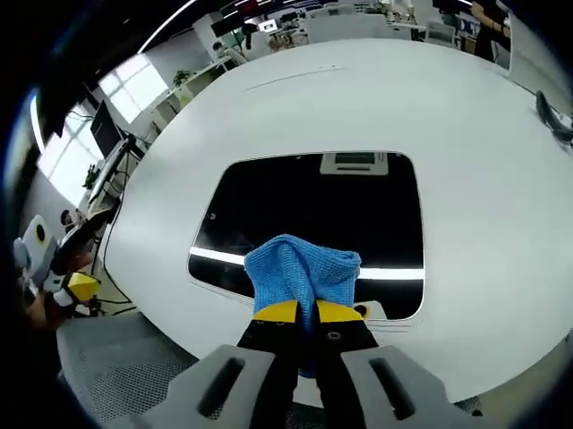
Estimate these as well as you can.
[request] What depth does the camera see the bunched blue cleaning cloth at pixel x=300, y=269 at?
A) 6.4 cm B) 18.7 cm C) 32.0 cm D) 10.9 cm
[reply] D)
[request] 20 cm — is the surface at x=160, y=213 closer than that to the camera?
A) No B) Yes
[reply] A)
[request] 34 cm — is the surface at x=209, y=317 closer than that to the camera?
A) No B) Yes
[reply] B)
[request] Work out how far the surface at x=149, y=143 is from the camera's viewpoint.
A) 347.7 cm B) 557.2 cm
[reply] A)
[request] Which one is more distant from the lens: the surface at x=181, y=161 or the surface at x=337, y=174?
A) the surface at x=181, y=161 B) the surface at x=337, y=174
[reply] A)
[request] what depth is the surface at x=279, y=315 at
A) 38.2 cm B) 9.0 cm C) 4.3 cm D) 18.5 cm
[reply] B)
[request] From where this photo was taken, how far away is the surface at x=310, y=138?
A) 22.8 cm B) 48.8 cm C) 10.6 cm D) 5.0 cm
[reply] A)
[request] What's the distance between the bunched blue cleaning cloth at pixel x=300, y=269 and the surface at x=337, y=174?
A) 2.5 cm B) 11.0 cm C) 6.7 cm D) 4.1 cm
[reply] B)
